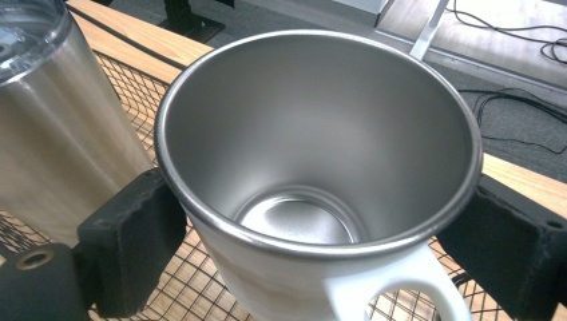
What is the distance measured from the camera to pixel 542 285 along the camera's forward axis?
6.4cm

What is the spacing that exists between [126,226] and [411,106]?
9.0 cm

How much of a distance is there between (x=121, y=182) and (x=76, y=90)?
68 millimetres

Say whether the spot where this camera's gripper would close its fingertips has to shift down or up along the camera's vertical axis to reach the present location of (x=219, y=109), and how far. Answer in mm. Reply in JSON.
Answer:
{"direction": "up", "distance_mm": 26}

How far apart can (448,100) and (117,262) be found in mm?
95

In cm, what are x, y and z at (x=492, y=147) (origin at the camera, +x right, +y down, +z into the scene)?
(82.3, -5.3, 112.5)

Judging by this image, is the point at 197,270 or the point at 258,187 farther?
the point at 197,270

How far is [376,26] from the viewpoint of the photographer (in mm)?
1538

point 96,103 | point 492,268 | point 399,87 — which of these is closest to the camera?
point 492,268

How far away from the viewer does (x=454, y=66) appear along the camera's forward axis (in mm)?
1390

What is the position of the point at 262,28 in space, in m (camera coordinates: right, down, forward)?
(-0.102, -0.694, 1.516)

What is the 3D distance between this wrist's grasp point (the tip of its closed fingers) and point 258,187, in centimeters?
3.3

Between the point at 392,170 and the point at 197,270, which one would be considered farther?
the point at 197,270

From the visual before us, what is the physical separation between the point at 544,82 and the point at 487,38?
36.4cm

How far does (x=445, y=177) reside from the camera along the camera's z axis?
0.082 meters

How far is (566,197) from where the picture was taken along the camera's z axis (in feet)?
0.889

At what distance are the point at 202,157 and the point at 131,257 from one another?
41 mm

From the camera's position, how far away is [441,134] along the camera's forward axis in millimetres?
87

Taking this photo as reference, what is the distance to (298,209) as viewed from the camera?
14.2 cm

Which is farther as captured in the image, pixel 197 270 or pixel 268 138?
pixel 197 270

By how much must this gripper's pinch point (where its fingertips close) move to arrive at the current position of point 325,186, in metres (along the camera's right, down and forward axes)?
(0.012, 0.004, 0.028)

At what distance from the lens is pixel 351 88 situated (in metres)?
0.110

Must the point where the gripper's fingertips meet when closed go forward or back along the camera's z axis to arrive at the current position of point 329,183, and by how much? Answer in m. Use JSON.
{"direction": "forward", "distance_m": 0.027}

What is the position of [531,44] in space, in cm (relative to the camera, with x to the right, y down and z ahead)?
(129.0, -60.3, 149.2)

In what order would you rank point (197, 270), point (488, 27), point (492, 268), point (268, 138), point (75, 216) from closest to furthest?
1. point (492, 268)
2. point (268, 138)
3. point (75, 216)
4. point (197, 270)
5. point (488, 27)

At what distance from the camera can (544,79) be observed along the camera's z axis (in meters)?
1.342

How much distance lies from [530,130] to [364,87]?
1.457m
